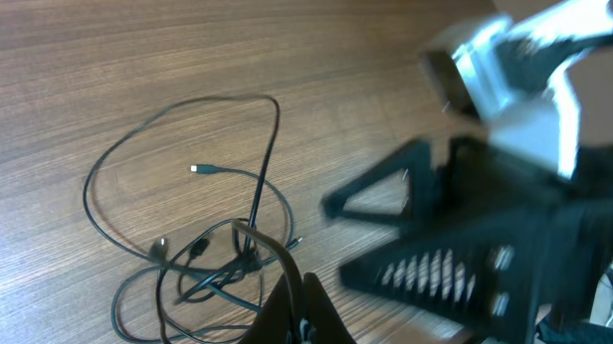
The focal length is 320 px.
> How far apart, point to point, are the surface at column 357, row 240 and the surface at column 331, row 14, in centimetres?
Roughly 41.2 cm in a straight line.
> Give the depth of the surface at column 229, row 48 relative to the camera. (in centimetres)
50.5 cm, roughly.
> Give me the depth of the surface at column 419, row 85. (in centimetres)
Around 63.5 cm.
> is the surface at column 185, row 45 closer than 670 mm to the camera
yes
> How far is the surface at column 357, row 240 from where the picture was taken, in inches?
I'd estimate 19.7 in.
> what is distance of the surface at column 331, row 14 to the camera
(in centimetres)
59.9 cm or so.
